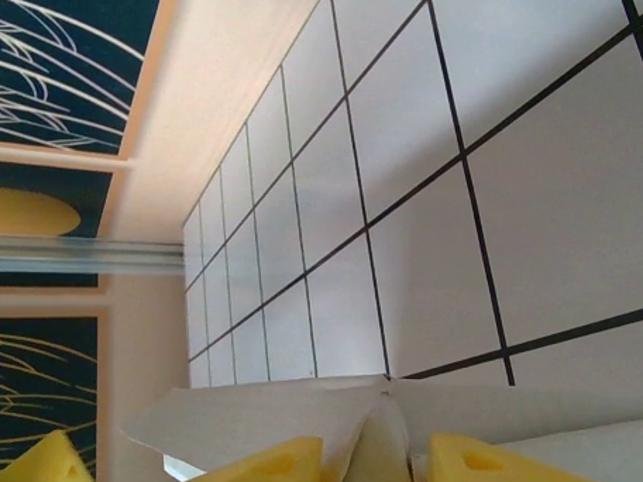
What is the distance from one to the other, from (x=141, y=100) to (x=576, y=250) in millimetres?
454

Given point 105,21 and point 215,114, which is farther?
point 215,114

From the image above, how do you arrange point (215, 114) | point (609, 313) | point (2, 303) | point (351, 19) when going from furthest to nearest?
point (2, 303) > point (215, 114) > point (351, 19) > point (609, 313)

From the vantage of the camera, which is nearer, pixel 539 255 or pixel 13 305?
pixel 539 255

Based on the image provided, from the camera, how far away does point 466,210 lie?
0.895ft

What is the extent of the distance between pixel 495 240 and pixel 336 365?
0.583 ft

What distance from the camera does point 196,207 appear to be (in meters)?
0.774

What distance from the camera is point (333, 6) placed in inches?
16.46

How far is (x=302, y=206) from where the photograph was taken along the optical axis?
45.5 centimetres

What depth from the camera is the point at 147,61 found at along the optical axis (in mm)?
496

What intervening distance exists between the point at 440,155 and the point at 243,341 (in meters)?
0.348

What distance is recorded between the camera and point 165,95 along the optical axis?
21.36 inches

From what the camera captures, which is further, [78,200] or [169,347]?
[169,347]

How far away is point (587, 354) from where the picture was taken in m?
0.204

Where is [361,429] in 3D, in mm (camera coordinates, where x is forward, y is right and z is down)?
(96, 7, 33)

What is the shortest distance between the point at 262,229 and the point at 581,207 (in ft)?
1.183

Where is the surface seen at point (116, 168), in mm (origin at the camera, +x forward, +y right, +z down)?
(666, -236, -83)

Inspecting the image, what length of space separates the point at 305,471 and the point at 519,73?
8.63 inches

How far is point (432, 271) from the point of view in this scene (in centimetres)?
29.5

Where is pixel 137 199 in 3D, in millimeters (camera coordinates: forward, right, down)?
(751, -239, -54)

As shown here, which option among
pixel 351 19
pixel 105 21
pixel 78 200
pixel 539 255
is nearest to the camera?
pixel 539 255

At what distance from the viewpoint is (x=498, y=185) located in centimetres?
25.3

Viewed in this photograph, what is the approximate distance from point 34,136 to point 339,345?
16.00 inches
